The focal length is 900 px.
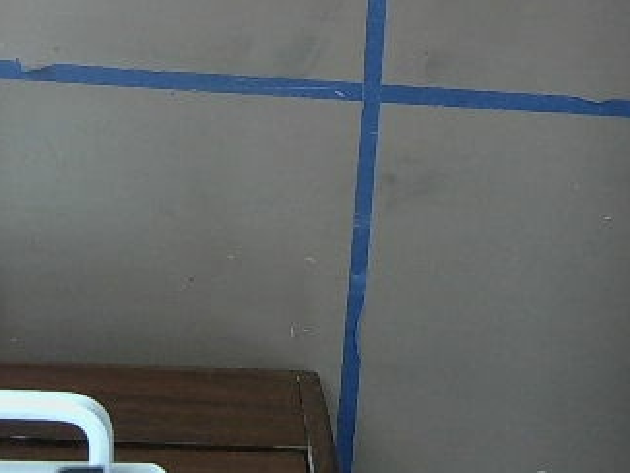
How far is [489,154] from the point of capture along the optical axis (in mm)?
494

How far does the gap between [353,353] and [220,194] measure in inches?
4.56

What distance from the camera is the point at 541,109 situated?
1.613 ft

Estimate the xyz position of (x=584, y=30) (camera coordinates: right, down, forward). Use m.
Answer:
(0.149, -0.114, 0.486)

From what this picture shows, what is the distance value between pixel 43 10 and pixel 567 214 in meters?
0.31

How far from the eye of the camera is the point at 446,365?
51.3cm

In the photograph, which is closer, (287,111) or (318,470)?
(318,470)

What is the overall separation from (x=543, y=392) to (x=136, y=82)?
28.6 centimetres

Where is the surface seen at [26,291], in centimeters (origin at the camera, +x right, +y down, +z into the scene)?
(-15.8, 3.0, 49.5)

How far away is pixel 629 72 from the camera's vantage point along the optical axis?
0.49 meters

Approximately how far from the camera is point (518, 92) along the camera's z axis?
489 millimetres

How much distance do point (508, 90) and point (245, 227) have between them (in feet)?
0.54

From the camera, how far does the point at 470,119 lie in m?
0.49

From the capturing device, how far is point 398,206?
19.54 inches

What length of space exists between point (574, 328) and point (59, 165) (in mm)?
300

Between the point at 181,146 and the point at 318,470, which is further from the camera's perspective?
the point at 181,146

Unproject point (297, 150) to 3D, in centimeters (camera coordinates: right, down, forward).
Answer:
(-1.0, -4.7, 48.9)

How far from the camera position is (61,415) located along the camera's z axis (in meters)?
0.36

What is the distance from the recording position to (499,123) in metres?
0.49

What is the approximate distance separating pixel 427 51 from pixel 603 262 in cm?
15.5

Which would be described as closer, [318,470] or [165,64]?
[318,470]
